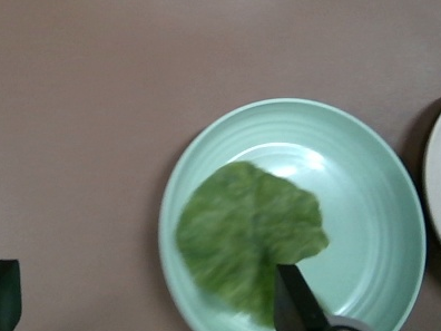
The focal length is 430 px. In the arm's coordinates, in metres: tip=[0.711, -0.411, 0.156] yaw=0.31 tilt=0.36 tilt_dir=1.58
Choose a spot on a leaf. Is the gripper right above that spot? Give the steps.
Leaf: pixel (249, 239)
Going straight down, the gripper lands at: (139, 259)
Error right in the image ≈ 0.083 m
Error up in the image ≈ 0.013 m
Image right, in the arm's axes = (cos(yaw), sin(yaw)) = (cos(0.31), sin(0.31)) = (0.952, 0.305)
Image up, in the arm's axes = (-sin(yaw), cos(yaw)) = (-0.305, 0.952)
Move = error right × image right + error up × image up = 0.083 × (0.952, 0.305) + 0.013 × (-0.305, 0.952) = (0.075, 0.038) m
New position = tip + move = (0.711, -0.411) + (0.075, 0.038) = (0.786, -0.373) m
Length of the move = √(0.075² + 0.038²) = 0.084 m
Lined up (within 0.02 m)? 0.084 ≥ 0.02, so no
